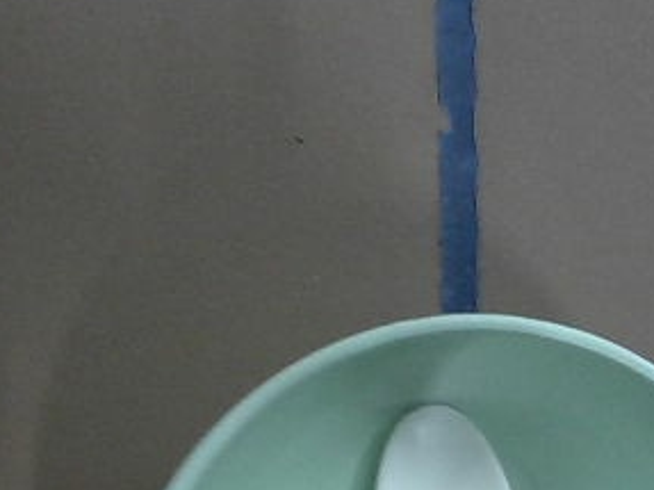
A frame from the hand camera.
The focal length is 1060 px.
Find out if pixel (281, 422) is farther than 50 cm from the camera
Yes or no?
no

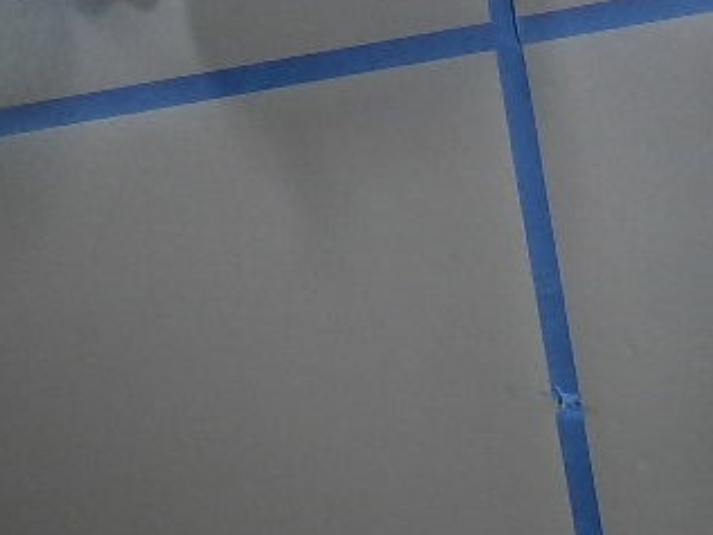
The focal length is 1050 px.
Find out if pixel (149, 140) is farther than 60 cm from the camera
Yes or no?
no

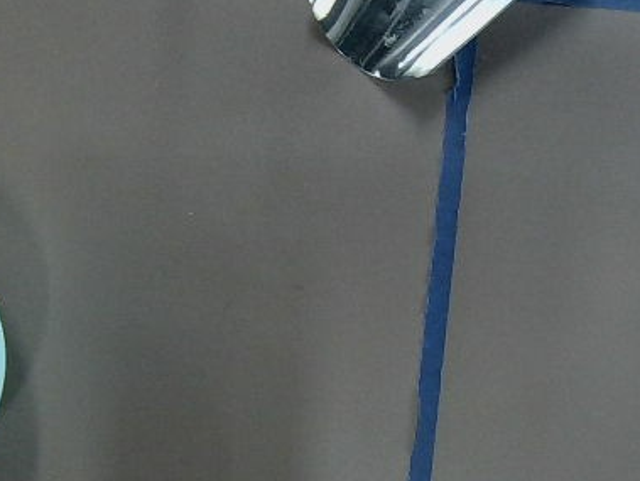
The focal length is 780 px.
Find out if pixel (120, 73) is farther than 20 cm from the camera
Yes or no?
yes

